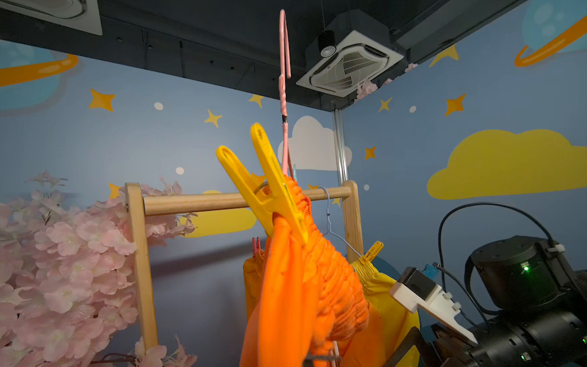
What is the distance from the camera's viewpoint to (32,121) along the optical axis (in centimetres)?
45.3

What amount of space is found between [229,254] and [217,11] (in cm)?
230.6

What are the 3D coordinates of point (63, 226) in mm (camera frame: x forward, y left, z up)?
(261, 288, -49)

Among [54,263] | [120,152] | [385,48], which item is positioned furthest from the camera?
[385,48]

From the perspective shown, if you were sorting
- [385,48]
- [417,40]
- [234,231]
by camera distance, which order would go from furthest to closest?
[417,40] → [385,48] → [234,231]

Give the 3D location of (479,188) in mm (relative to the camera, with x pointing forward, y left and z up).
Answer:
(641, -517, -16)

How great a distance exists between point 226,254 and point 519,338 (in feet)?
2.004

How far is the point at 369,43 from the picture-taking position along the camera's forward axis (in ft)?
7.123

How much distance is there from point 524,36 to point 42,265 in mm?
1013

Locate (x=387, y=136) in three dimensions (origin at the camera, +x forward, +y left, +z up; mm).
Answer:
(835, -336, 152)

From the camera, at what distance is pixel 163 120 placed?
1.957 ft

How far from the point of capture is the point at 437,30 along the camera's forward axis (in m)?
2.458

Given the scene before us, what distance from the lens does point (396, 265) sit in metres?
0.822

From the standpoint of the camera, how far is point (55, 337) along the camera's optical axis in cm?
20.7

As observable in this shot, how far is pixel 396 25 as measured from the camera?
8.127ft

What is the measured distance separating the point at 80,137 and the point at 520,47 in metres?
1.046

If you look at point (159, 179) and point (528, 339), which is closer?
point (528, 339)

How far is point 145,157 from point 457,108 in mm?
867

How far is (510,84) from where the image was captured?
0.600m

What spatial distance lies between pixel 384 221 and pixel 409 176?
0.179m

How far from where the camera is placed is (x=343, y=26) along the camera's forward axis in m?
2.056

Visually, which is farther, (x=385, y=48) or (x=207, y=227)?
(x=385, y=48)

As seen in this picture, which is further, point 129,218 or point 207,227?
point 207,227
